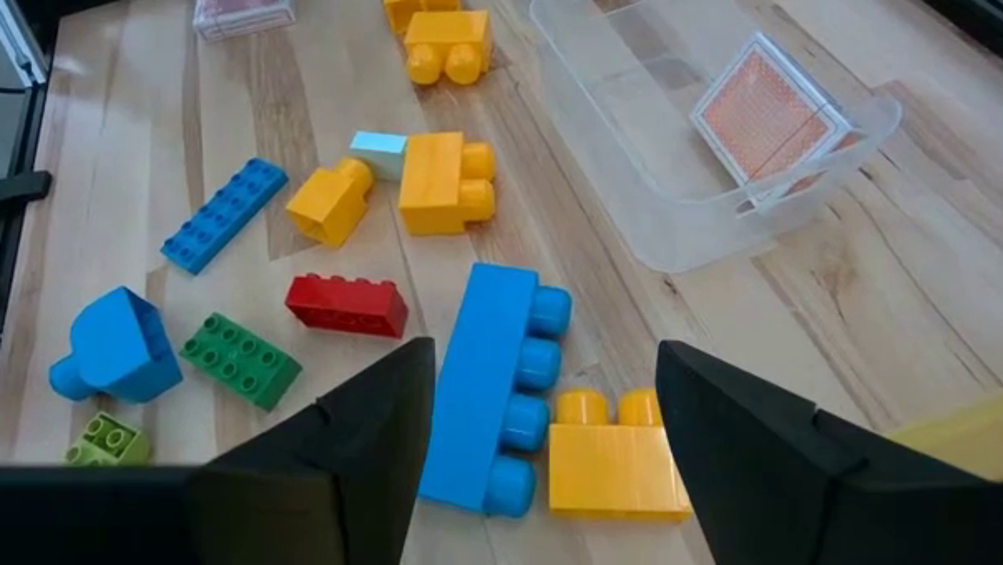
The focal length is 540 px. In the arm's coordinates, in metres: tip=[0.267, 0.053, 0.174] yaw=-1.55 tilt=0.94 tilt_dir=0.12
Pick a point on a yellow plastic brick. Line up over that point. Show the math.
Yellow plastic brick: pixel (613, 472)
Going straight down, the gripper lands at: (565, 500)
Offset right in the picture ≈ 0.022 m
Offset up in the picture ≈ 0.012 m
Picture right, in the arm's axes = (cos(yaw), sin(yaw)) = (cos(-1.55), sin(-1.55)) = (0.021, -1.000)
Picture up, in the arm's axes = (-sin(yaw), cos(yaw)) = (1.000, 0.021)
Move = offset right · picture right + offset up · picture up = 0.022 · (0.021, -1.000) + 0.012 · (1.000, 0.021) = (0.012, -0.022) m
Goal = tip + move = (0.267, 0.053) + (0.012, -0.022) = (0.279, 0.031) m
Length of the move = √(0.012² + (-0.022)²) = 0.025 m
Lined up already (within 0.02 m)? 0.025 ≥ 0.02, so no
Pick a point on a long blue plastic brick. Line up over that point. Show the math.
Long blue plastic brick: pixel (195, 243)
Going straight down, the gripper lands at: (565, 500)
Offset right in the picture ≈ -0.243 m
Offset up in the picture ≈ 0.169 m
Picture right, in the arm's axes = (cos(yaw), sin(yaw)) = (cos(-1.55), sin(-1.55)) = (0.021, -1.000)
Picture up, in the arm's axes = (-sin(yaw), cos(yaw)) = (1.000, 0.021)
Move = offset right · picture right + offset up · picture up = -0.243 · (0.021, -1.000) + 0.169 · (1.000, 0.021) = (0.164, 0.247) m
Goal = tip + move = (0.267, 0.053) + (0.164, 0.247) = (0.431, 0.300) m
Length of the move = √(0.164² + 0.247²) = 0.296 m
Lined up already (within 0.02 m)? 0.296 ≥ 0.02, so no
